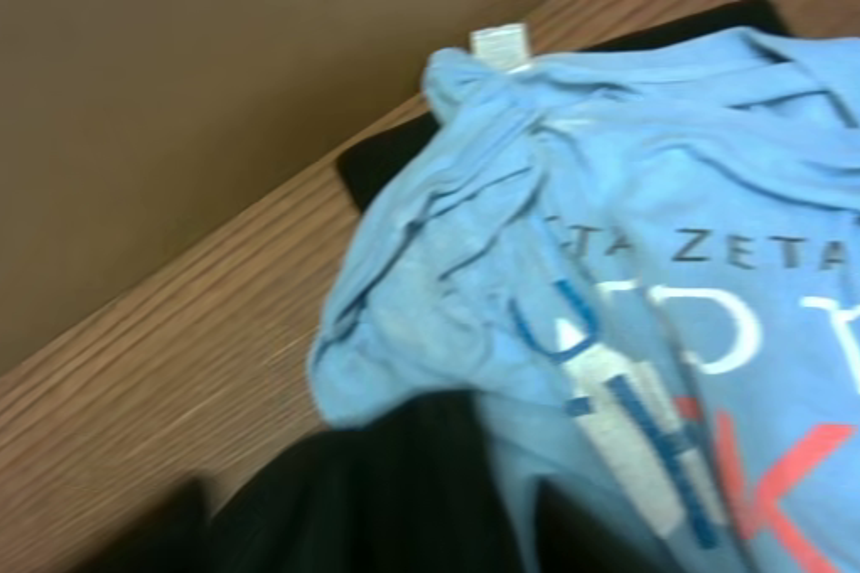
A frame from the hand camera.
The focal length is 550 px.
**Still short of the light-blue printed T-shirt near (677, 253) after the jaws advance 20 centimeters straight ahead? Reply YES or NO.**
NO

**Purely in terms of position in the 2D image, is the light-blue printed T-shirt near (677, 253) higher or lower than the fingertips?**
higher

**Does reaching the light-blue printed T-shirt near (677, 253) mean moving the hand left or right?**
right

